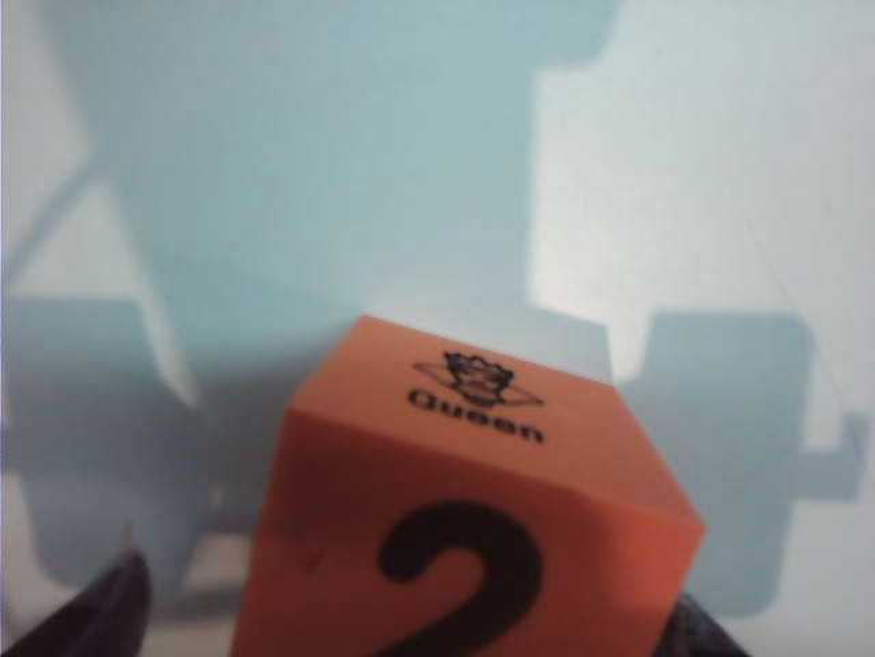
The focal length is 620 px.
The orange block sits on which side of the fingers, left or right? right
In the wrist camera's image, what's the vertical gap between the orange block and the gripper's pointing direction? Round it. up 3 cm
